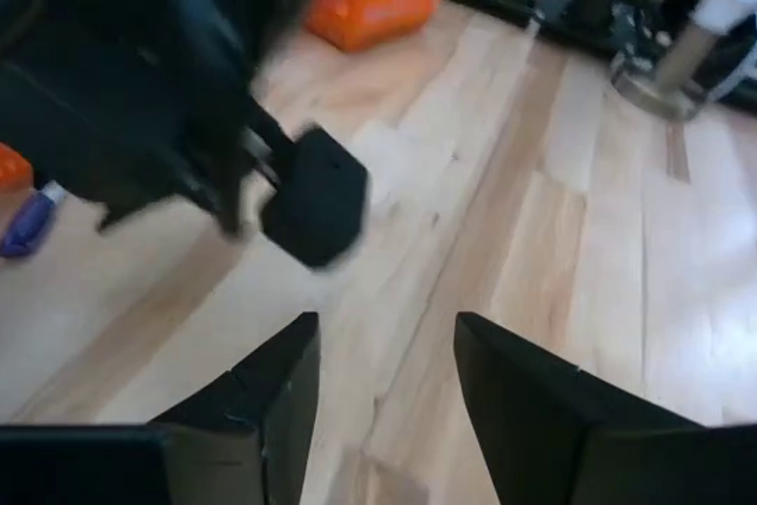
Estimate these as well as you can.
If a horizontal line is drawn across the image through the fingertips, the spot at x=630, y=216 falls above it.
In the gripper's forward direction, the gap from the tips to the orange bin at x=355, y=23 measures 34.8 cm.
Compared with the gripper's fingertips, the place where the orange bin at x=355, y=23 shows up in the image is higher.
